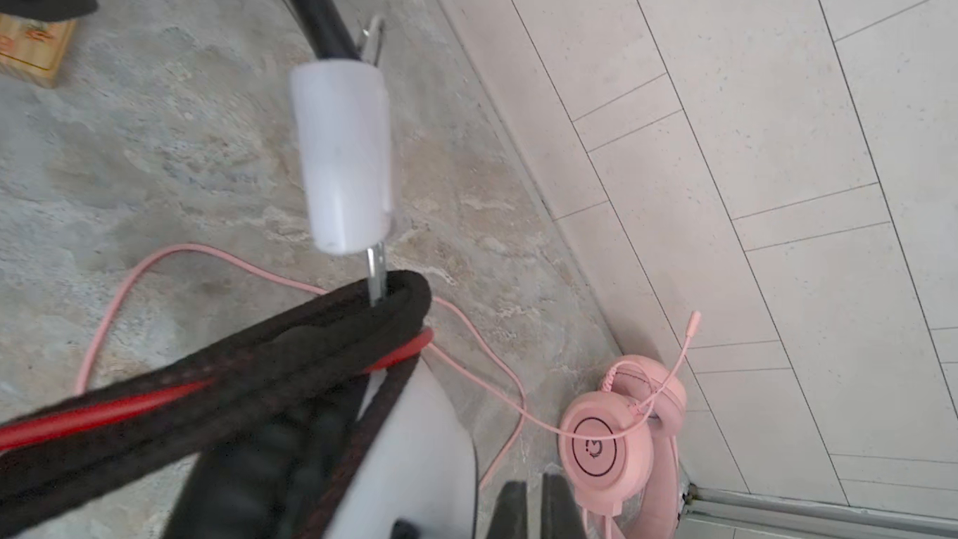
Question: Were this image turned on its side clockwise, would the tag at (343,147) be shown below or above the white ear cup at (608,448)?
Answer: Above.

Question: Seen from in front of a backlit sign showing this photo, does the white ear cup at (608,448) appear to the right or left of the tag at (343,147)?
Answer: Right.

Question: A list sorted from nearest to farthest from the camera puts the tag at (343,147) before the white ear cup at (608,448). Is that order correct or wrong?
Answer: Correct.

